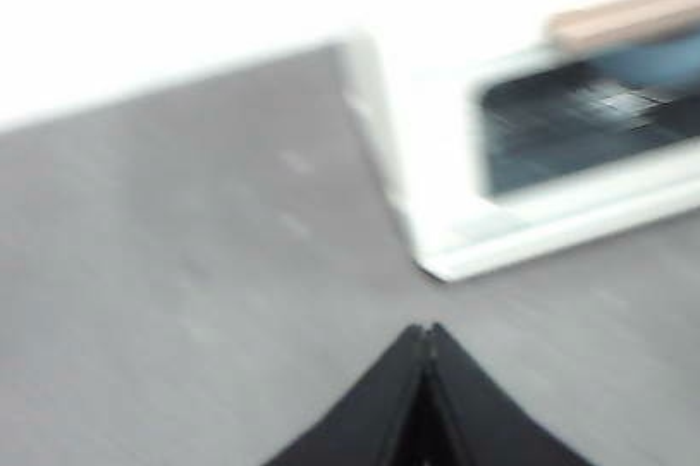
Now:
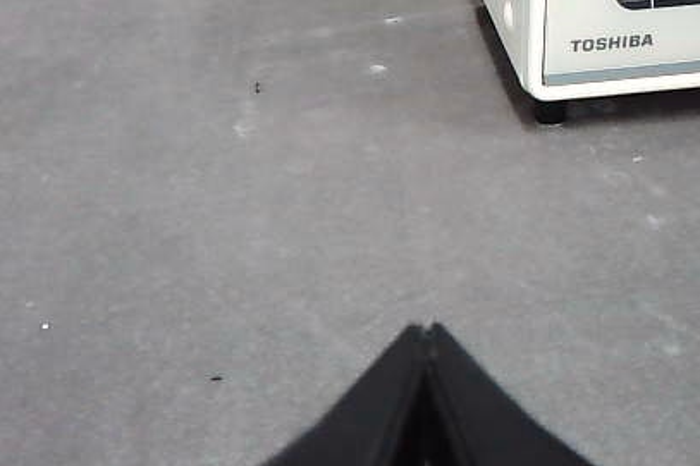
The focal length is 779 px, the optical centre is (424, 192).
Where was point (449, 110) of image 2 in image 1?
[362, 269]
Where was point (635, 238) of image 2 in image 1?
[522, 391]
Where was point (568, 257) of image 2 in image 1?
hidden
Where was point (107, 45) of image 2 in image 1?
[46, 231]
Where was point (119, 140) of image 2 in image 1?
[88, 351]
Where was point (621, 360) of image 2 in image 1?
out of view
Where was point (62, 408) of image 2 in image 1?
out of view
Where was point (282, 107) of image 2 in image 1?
[221, 287]
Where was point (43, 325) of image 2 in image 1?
out of view
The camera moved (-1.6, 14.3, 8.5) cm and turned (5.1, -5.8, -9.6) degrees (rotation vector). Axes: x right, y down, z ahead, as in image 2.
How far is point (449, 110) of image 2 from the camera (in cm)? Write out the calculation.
In image 1: (362, 269)
Lens distortion: small
Corrected for the turn = (362, 269) rotated by (-5.1, 5.8, 9.6) degrees = (422, 334)
Disparity in y = 334 - 110 = 224 px
Pixels from centre = 334 - 192 = 142 px
Depth = (focal length * move down - pixels from centre * move ahead) / disparity = (779 * 14.3 - 142 * 8.5) / 224 = (11139.7 - 1207) / 224 = 9932.7 / 224 = 44.3 cm
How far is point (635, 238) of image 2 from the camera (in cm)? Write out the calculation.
In image 1: (522, 391)
Lens distortion: small
Corrected for the turn = (522, 391) rotated by (-5.1, 5.8, 9.6) degrees = (565, 492)
Disparity in y = 492 - 238 = 254 px
Pixels from centre = 492 - 192 = 300 px
Depth = (focal length * move down - pixels from centre * move ahead) / disparity = (779 * 14.3 - 300 * 8.5) / 254 = (11139.7 - 2550) / 254 = 8589.7 / 254 = 33.8 cm
